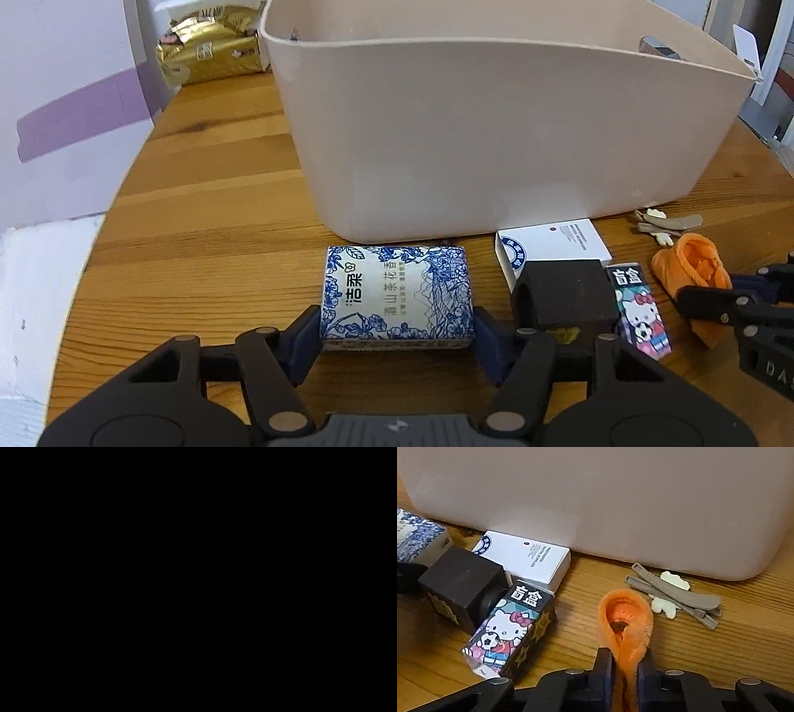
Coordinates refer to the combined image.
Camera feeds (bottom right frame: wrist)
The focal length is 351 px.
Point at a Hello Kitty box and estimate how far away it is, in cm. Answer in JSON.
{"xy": [508, 634], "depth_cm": 15.5}
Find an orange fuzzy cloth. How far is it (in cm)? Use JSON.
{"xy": [627, 617], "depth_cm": 14.7}
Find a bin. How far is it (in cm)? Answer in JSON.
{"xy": [603, 474], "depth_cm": 16.0}
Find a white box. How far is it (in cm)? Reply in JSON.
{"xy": [530, 557], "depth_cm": 20.1}
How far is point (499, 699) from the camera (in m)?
0.079
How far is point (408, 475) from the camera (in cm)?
20.1
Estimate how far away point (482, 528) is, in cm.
21.9
